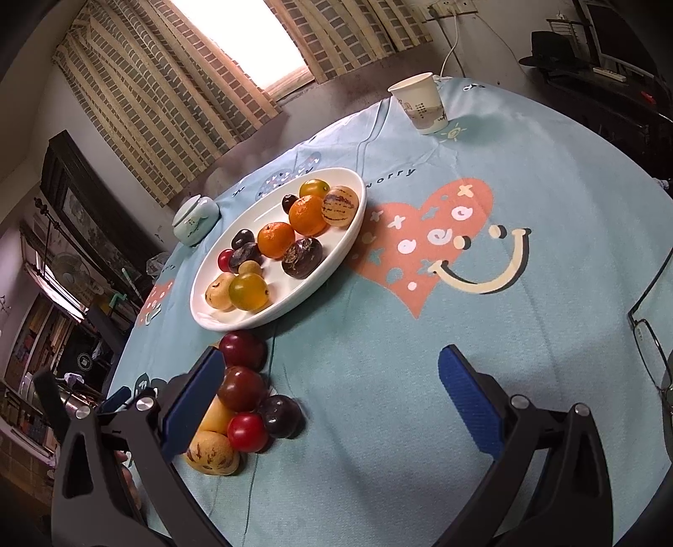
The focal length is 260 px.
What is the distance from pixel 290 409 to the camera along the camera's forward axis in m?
0.154

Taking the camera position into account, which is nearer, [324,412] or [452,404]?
[452,404]

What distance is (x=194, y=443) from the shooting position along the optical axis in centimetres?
13.6

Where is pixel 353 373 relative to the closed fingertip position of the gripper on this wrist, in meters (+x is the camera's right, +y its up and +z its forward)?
(0.013, -0.029, 0.034)

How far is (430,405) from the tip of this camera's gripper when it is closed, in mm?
64

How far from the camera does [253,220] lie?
0.387 metres

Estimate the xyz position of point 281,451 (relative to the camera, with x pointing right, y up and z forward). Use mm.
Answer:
(-36, -124, 149)

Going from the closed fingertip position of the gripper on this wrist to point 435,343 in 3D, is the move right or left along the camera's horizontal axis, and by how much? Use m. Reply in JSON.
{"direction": "right", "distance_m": 0.061}

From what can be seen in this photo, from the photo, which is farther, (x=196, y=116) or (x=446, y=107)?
(x=196, y=116)

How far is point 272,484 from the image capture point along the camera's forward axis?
0.434 ft

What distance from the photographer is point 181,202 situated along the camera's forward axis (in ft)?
4.198

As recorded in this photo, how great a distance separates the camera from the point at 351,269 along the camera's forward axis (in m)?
0.229

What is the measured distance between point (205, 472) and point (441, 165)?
0.368 m

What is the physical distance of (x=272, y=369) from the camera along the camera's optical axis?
204mm

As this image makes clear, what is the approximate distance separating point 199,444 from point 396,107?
1.992 ft

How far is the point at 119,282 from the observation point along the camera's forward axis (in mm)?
1486

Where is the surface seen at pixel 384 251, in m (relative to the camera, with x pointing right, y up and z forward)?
(0.045, 0.020, 0.220)

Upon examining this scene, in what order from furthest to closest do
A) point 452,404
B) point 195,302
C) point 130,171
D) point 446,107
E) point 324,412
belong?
point 130,171, point 446,107, point 195,302, point 324,412, point 452,404

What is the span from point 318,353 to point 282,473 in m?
0.096

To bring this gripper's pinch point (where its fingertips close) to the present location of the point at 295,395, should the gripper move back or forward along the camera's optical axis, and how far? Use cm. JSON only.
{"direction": "forward", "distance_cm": 4.6}

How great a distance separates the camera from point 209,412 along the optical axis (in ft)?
0.550

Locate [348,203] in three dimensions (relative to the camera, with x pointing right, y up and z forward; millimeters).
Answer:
(15, 68, 242)

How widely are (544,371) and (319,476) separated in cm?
14.4

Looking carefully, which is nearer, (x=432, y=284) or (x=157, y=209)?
(x=432, y=284)

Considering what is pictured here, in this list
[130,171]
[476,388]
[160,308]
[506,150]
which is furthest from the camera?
[130,171]

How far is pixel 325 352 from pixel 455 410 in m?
0.104

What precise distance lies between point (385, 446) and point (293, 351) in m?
0.110
